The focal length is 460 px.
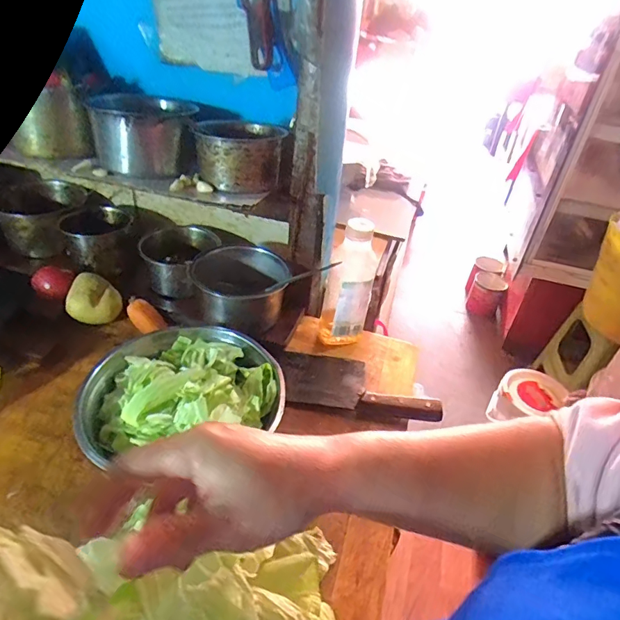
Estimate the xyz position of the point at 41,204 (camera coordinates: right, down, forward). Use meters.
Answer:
(-0.492, -0.194, 0.841)

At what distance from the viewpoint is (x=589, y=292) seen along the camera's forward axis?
141.6cm

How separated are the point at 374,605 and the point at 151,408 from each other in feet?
1.018

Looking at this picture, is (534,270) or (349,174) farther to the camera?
(534,270)

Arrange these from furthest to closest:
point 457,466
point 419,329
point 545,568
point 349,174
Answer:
point 419,329, point 349,174, point 457,466, point 545,568

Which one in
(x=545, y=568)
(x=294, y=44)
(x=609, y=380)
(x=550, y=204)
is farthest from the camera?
(x=550, y=204)

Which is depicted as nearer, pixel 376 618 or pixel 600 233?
pixel 376 618

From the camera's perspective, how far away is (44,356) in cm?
64.8

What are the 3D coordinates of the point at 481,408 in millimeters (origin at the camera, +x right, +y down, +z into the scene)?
(700, 402, 1876)

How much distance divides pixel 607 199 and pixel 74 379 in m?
1.668

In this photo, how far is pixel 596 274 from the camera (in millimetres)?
1383

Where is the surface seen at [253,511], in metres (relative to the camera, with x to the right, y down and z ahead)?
(-0.029, 0.104, 0.236)

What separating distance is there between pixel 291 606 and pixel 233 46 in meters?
0.675

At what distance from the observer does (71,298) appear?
0.690 metres

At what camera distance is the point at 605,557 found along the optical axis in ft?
0.629

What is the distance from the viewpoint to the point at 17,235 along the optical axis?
2.553ft

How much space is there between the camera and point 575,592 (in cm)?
19.3

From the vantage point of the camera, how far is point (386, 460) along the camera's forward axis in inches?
10.84

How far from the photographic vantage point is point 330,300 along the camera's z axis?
2.351 feet

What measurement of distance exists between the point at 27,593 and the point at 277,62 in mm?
579

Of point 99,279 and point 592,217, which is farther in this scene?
point 592,217

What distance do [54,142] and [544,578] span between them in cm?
75.4

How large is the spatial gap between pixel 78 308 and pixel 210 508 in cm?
54.5
